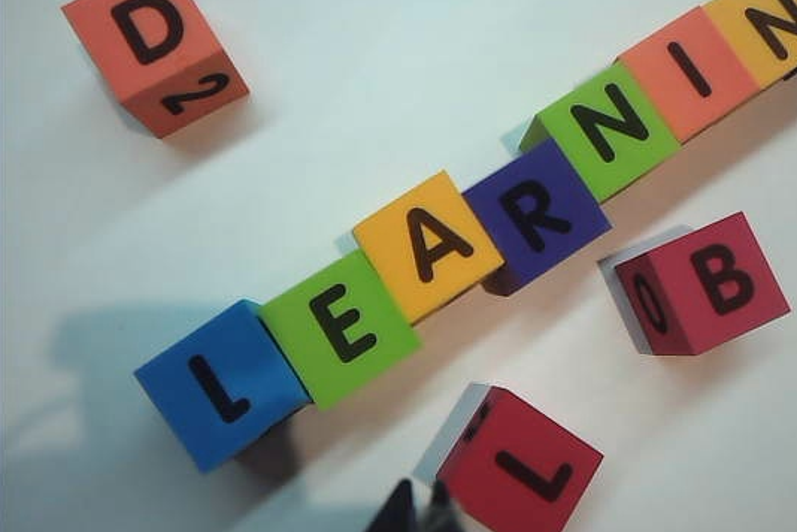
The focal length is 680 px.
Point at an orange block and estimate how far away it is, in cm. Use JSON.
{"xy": [155, 51], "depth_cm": 29.6}
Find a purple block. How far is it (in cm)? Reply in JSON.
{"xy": [535, 205], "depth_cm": 30.2}
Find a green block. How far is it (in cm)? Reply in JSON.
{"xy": [339, 328], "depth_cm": 28.4}
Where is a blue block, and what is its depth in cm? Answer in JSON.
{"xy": [223, 384], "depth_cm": 27.5}
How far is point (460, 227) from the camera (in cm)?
29.7
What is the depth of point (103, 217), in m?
0.330
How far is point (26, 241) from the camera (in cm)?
32.4
